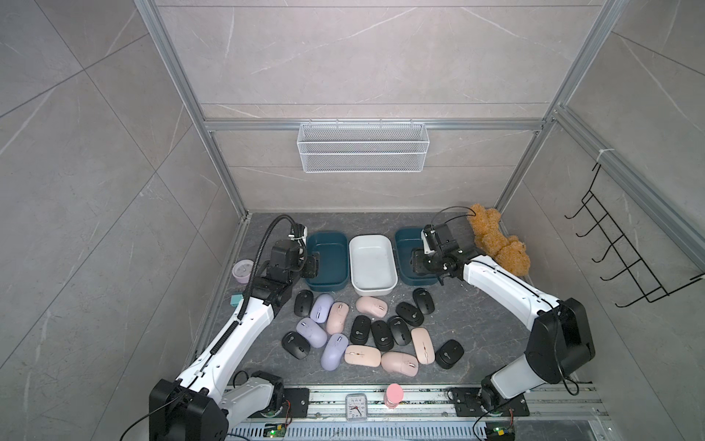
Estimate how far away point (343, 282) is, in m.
0.93
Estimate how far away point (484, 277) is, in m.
0.56
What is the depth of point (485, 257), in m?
0.60
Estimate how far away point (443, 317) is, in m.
0.92
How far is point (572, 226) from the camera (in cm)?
85.6
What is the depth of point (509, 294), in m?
0.51
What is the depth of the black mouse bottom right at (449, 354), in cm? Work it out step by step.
Endpoints: (449, 339), (449, 369)
Physical size ≈ 9.1 cm
Apparent size = 369 - 339 = 30 px
Focal length ≈ 270 px
Depth = focal length * physical size / apparent size = 270 * 9.1 / 30 = 81.9 cm
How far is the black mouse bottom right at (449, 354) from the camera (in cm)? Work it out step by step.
Endpoints: (435, 354), (463, 354)
Physical size ≈ 9.1 cm
Apparent size = 463 - 435 = 28 px
Depth = focal length * physical size / apparent size = 270 * 9.1 / 28 = 87.8 cm
